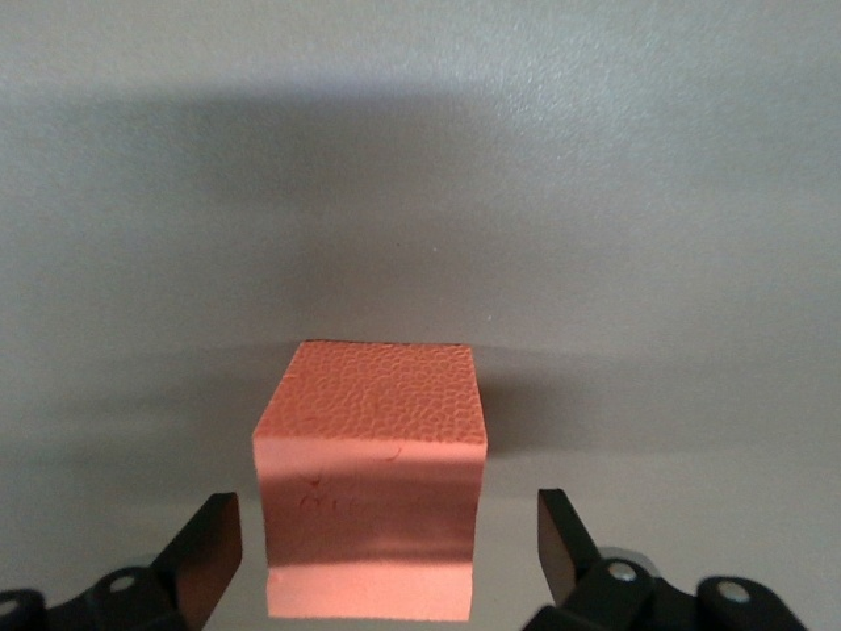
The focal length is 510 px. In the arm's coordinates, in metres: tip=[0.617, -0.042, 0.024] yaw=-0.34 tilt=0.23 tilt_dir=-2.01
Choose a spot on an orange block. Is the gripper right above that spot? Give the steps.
Orange block: at (372, 476)
Where the gripper would land: (390, 502)
Error right in the image: about -0.003 m
Error up in the image: about 0.027 m
Image right, in the arm's axes = (cos(yaw), sin(yaw)) = (cos(-0.34), sin(-0.34)) = (0.943, -0.333)
Image up, in the arm's axes = (-sin(yaw), cos(yaw)) = (0.333, 0.943)
Move = error right * image right + error up * image up = -0.003 * (0.943, -0.333) + 0.027 * (0.333, 0.943) = (0.006, 0.026) m
Goal = tip + move = (0.617, -0.042) + (0.006, 0.026) = (0.623, -0.016) m
Distance to move = sqrt(0.006^2 + 0.026^2) = 0.027 m
Lined up (within 0.02 m)? 0.027 >= 0.02, so no
